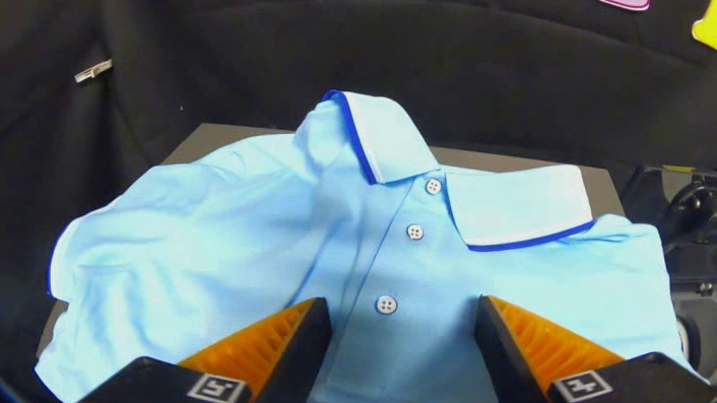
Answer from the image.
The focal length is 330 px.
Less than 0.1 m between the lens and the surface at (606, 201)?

No

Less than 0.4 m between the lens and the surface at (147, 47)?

No

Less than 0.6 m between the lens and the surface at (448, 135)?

No

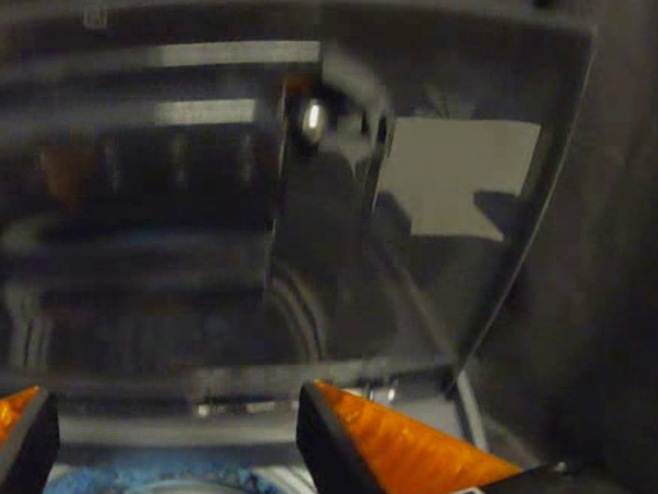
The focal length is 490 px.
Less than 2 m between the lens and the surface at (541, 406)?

Yes

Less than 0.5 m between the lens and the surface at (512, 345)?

No

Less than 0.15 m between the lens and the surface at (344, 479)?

Yes

